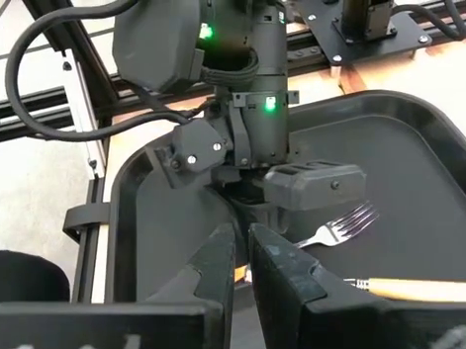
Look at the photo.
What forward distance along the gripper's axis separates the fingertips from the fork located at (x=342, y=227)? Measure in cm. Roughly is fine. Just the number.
17

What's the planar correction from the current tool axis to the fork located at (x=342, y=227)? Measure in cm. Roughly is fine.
11 right, 9 down

